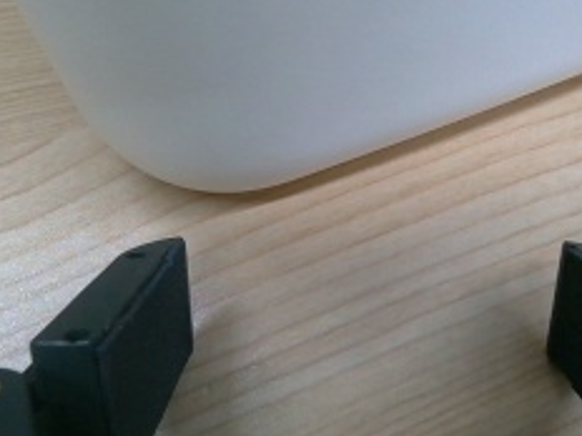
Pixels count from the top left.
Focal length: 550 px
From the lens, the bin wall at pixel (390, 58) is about 10 cm away.
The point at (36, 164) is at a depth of 13 cm.
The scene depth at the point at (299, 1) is 8 cm.
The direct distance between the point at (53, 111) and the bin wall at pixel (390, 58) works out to 9 cm.
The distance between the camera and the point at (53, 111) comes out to 14 cm.
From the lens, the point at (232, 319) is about 11 cm away.
